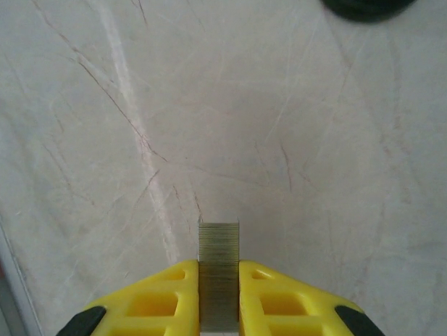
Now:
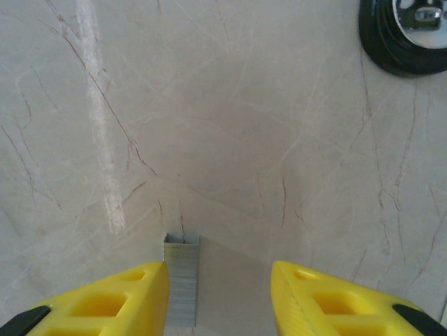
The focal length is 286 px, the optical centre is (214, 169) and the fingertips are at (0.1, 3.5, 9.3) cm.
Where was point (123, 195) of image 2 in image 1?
[143, 185]
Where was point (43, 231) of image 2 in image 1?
[84, 229]
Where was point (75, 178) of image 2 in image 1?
[103, 177]
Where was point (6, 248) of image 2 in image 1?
[58, 249]
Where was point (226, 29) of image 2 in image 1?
[201, 23]
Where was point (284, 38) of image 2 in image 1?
[252, 17]
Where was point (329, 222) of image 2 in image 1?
[337, 178]
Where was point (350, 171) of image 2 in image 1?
[344, 123]
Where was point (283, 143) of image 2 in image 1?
[273, 110]
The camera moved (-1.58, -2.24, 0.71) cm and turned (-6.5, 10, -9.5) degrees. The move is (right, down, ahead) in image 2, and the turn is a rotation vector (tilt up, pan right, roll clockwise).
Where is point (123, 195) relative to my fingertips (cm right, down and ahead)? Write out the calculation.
Same point in image 1: (143, 185)
Lens distortion: small
With the camera's turn undone = (143, 185) rotated by (6.5, -10, 9.5) degrees = (88, 136)
Shift in y = 136 - 195 = -59 px
Pixels from centre = 136 - 169 = -33 px
Depth = (focal length · move down - pixels from centre · move ahead) / shift = (286 · (-2.24) - (-33) · 0.71) / (-59) = (-640.64 - (-23.43)) / (-59) = -617.21 / (-59) = 10.5 cm
Right of the camera = (x - centre x) · depth / focal length = (123 - 214) · 10.5 / 286 = -3.3 cm
Down from the camera = (y - centre y) · depth / focal length = (195 - 169) · 10.5 / 286 = 1.0 cm
Offset = (right, down, depth) - fingertips = (-3.3, 1.0, 10.5) - (0.1, 3.5, 9.3) = (-3.4, -2.5, 1.2) cm
Is that point where the fingertips would close? no
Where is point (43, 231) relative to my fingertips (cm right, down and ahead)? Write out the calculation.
Same point in image 1: (84, 229)
Lens distortion: small
With the camera's turn undone = (84, 229) rotated by (6.5, -10, 9.5) degrees = (14, 172)
Shift in y = 172 - 231 = -59 px
Pixels from centre = 172 - 169 = 3 px
Depth = (focal length · move down - pixels from centre · move ahead) / shift = (286 · (-2.24) - 3 · 0.71) / (-59) = (-640.64 - 2.13) / (-59) = -642.77 / (-59) = 10.9 cm
Right of the camera = (x - centre x) · depth / focal length = (43 - 214) · 10.9 / 286 = -6.5 cm
Down from the camera = (y - centre y) · depth / focal length = (231 - 169) · 10.9 / 286 = 2.4 cm
Offset = (right, down, depth) - fingertips = (-6.5, 2.4, 10.9) - (0.1, 3.5, 9.3) = (-6.6, -1.1, 1.6) cm
Is that point where the fingertips would close? no
